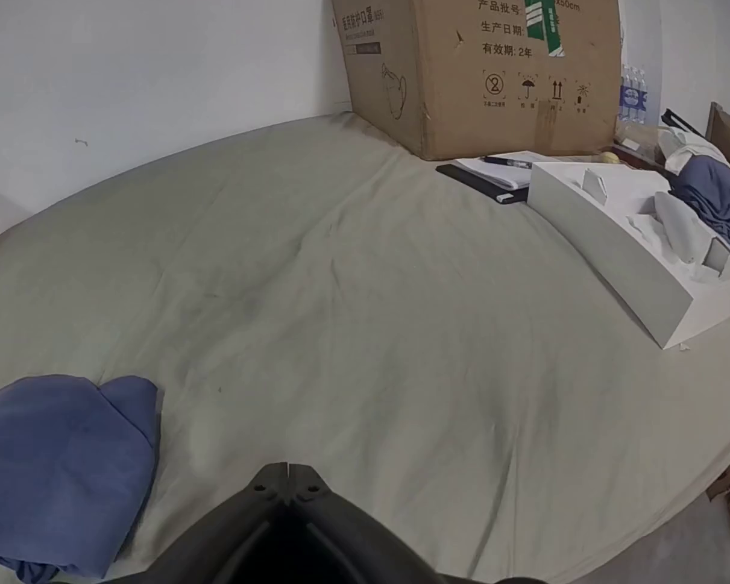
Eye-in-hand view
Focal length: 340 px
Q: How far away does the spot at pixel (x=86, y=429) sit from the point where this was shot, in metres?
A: 0.178 metres.
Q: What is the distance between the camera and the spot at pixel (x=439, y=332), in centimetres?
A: 28.6 centimetres.
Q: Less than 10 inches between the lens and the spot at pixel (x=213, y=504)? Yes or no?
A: Yes.
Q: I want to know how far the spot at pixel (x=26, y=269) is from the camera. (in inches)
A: 18.6 inches.
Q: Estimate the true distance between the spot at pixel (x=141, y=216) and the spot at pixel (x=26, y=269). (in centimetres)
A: 30.1 centimetres.
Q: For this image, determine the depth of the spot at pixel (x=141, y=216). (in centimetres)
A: 55.6 centimetres.
